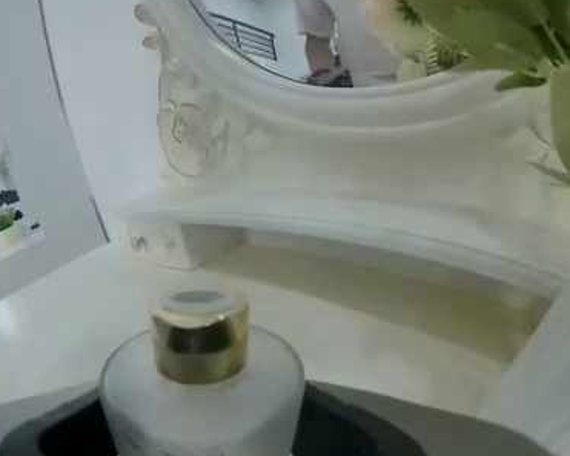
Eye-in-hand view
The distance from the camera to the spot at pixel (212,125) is 0.304 meters.
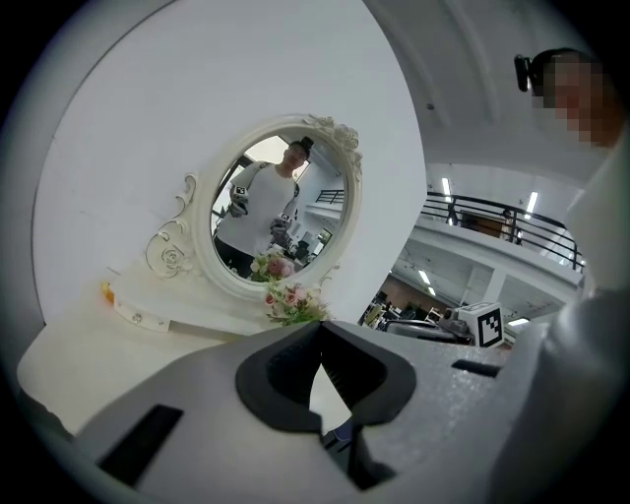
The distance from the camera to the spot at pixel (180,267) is 0.333 meters.
